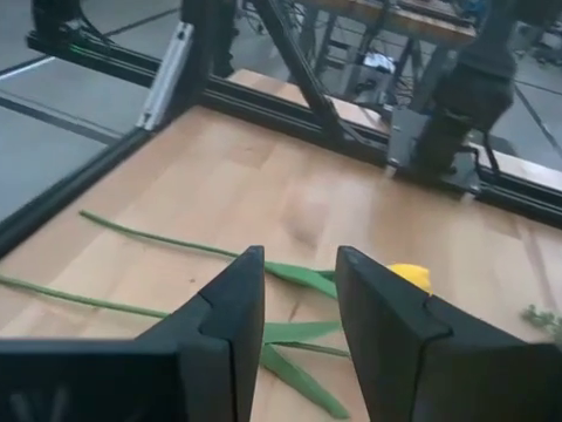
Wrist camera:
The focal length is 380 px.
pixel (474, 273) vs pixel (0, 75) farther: pixel (0, 75)
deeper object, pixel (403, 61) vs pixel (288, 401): pixel (403, 61)
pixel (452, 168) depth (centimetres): 51.8
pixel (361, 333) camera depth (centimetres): 8.8
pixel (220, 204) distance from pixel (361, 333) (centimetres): 32.5
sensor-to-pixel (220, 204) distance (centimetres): 40.1
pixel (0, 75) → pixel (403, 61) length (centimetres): 249.3
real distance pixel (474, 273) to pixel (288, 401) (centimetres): 25.4
